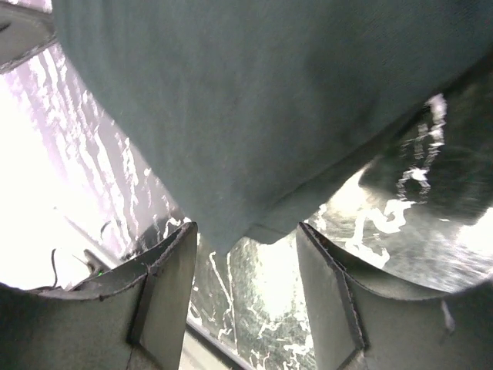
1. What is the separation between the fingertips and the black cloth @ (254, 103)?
Around 3 in to the black cloth @ (254, 103).
